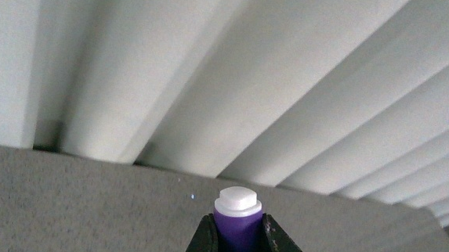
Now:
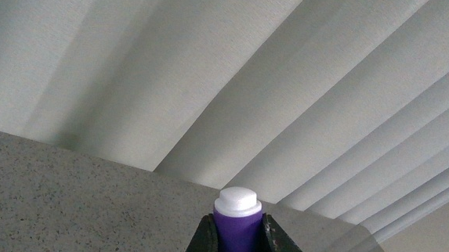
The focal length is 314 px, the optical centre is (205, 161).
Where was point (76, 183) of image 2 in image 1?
[156, 198]
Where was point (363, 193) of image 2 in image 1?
[426, 183]
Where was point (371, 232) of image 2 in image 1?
[436, 214]
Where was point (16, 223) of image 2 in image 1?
[119, 236]
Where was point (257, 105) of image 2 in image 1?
[309, 123]
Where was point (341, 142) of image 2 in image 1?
[396, 147]
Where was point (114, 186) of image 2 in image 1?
[184, 197]
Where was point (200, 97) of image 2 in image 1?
[255, 127]
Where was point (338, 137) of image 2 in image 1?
[394, 143]
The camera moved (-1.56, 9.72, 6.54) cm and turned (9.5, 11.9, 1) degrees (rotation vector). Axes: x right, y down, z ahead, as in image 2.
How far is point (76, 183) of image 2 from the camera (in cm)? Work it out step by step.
Match in image 1: (156, 198)
Lens distortion: small
Corrected for the turn = (156, 198) rotated by (-9.5, -11.9, -1) degrees = (84, 258)
Shift in y = 258 - 183 = 75 px
Pixels from centre = 258 - 161 = 97 px
Depth = (focal length * move down - pixels from centre * move ahead) / shift = (314 * 9.72 - 97 * 6.54) / 75 = (3052.08 - 634.38) / 75 = 2417.7 / 75 = 32.2 cm
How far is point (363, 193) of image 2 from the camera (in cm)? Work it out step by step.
Match in image 1: (426, 183)
Lens distortion: small
Corrected for the turn = (426, 183) rotated by (-9.5, -11.9, -1) degrees = (344, 228)
Shift in y = 228 - 193 = 35 px
Pixels from centre = 228 - 161 = 67 px
Depth = (focal length * move down - pixels from centre * move ahead) / shift = (314 * 9.72 - 67 * 6.54) / 35 = (3052.08 - 438.18) / 35 = 2613.9 / 35 = 74.7 cm
